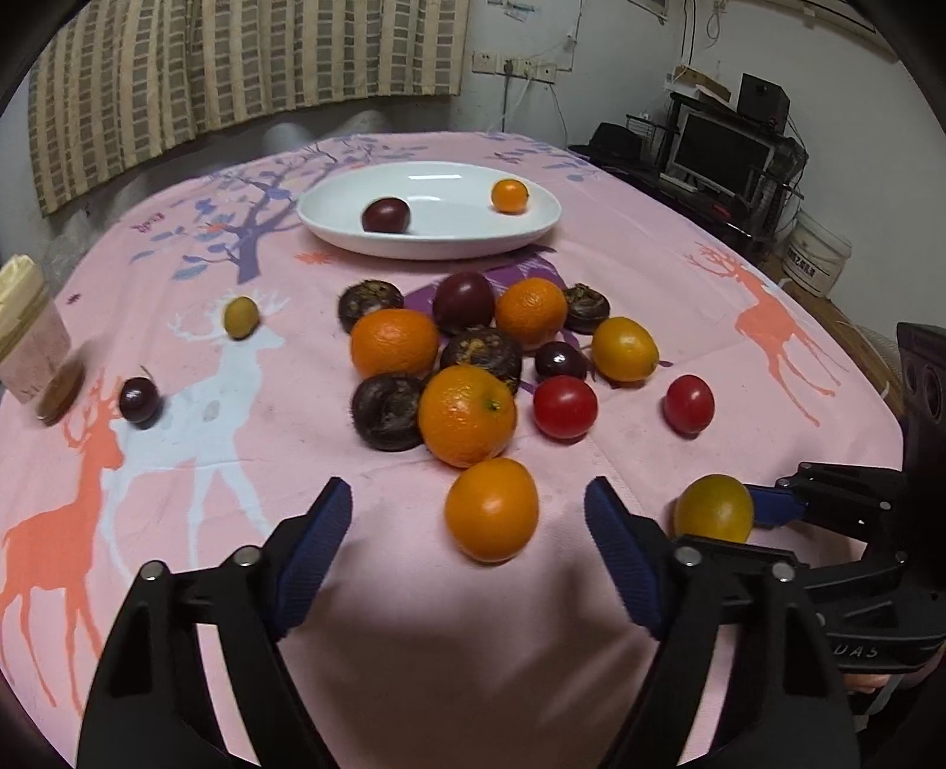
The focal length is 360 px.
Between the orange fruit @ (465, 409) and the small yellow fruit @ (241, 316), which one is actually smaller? small yellow fruit
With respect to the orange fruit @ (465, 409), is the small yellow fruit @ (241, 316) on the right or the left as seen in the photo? left
